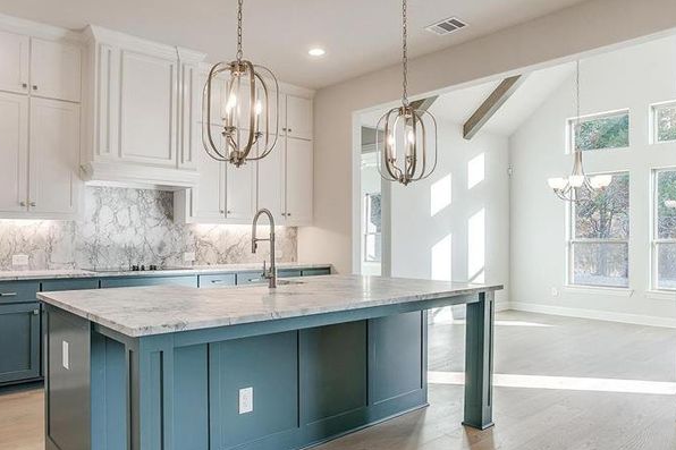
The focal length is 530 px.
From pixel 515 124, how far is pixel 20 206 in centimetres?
761

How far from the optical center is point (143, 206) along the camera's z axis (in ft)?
16.1

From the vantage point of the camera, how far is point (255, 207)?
5.58 metres

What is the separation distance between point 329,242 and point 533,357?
7.66 feet

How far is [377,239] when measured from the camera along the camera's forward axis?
7.81m

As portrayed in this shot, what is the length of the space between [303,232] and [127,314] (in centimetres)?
439

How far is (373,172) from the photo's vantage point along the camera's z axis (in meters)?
7.79

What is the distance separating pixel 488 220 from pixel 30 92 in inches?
272

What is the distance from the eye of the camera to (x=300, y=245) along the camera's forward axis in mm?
6239

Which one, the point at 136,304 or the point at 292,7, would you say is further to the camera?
the point at 292,7

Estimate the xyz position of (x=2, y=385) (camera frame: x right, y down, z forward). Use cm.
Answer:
(-242, 116, 352)

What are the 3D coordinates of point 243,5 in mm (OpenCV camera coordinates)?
(-698, -1594, 3861)

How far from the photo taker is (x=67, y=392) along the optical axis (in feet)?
7.36

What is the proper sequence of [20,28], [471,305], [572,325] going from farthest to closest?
[572,325] → [20,28] → [471,305]

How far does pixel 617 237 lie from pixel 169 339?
313 inches

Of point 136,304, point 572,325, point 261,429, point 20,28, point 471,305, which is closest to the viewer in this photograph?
point 136,304

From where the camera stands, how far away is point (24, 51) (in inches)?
155

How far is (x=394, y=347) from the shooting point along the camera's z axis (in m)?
3.42

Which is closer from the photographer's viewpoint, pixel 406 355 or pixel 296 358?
pixel 296 358

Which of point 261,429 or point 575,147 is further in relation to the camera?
point 575,147

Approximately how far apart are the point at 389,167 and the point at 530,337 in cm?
422

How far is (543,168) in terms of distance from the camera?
8.91 meters

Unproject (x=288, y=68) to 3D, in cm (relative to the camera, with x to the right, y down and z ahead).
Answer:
(-51, -156, 536)
